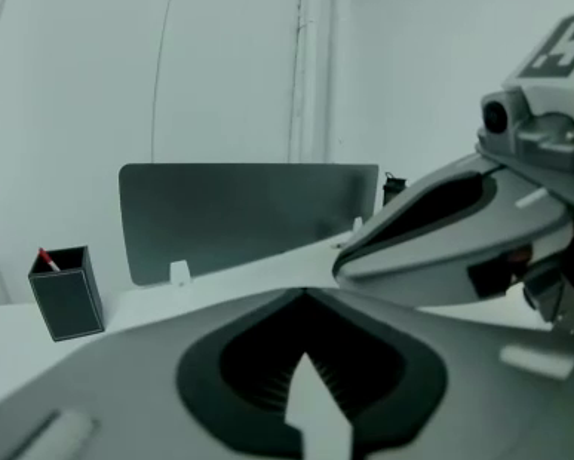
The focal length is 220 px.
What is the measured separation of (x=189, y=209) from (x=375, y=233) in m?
0.38

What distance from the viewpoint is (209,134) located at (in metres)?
0.61

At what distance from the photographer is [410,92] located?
0.73 metres

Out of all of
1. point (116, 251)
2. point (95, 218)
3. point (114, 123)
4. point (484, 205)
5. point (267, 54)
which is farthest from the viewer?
point (267, 54)

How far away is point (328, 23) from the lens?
71.6 cm

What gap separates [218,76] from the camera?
0.56 m

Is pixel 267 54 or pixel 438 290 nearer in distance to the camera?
pixel 438 290

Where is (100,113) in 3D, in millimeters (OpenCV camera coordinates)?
(-459, -253, 399)

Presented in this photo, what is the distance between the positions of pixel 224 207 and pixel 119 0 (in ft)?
1.99

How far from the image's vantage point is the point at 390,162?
88.6cm

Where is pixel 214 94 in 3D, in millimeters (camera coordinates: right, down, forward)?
(-225, -397, 569)

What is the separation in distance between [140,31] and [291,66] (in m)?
0.55

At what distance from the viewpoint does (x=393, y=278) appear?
88 mm

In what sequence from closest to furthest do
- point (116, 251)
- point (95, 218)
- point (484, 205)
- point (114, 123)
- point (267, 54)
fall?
point (484, 205) < point (114, 123) < point (95, 218) < point (116, 251) < point (267, 54)

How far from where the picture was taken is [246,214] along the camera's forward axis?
496 mm

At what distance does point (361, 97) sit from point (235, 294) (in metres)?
0.96

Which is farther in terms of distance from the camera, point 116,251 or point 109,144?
point 116,251

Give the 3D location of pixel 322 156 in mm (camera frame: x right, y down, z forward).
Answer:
(157, -317, 927)

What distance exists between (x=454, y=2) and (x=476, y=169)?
3.599 feet

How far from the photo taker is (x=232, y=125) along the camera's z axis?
64.5 centimetres

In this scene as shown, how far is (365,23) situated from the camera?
0.73 m

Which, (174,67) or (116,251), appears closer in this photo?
(174,67)

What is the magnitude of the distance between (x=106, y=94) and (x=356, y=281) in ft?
2.12
